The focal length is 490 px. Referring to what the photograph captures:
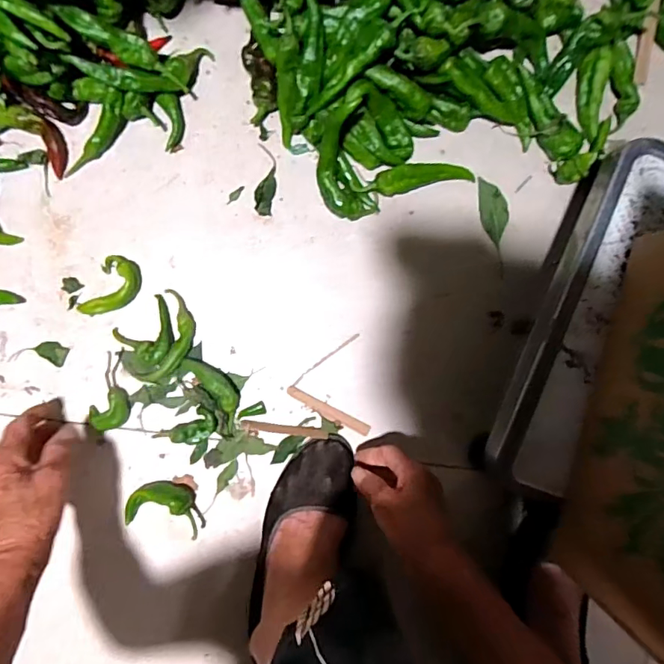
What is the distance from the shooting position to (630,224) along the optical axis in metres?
0.432

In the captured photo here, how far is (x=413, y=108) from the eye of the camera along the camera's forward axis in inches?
18.38

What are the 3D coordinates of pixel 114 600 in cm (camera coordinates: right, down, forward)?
(-23.1, 28.4, 51.6)

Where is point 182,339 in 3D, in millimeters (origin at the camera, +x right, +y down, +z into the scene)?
(-152, 8, 497)

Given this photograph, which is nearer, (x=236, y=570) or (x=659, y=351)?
(x=659, y=351)

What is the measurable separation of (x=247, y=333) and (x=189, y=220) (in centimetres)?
13.0

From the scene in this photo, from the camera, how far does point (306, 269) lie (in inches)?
20.50

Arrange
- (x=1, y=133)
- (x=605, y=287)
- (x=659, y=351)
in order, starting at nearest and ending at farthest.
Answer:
1. (x=659, y=351)
2. (x=605, y=287)
3. (x=1, y=133)

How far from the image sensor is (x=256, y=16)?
464 mm

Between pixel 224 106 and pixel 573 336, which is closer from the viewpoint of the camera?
pixel 573 336

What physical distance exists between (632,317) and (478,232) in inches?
7.07

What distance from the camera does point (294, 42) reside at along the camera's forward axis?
44.2cm

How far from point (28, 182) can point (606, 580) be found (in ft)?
2.022

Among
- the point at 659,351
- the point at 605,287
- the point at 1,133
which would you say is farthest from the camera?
the point at 1,133

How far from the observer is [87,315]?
501 mm

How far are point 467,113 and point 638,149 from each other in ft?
0.516

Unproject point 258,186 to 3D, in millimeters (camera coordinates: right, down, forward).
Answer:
(-76, -149, 504)

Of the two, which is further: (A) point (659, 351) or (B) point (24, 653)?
(B) point (24, 653)

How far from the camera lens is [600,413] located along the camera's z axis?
408 mm

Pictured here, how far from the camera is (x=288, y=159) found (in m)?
0.505

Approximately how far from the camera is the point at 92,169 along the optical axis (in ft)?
1.619

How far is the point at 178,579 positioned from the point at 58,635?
0.139m

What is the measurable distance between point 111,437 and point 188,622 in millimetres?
216
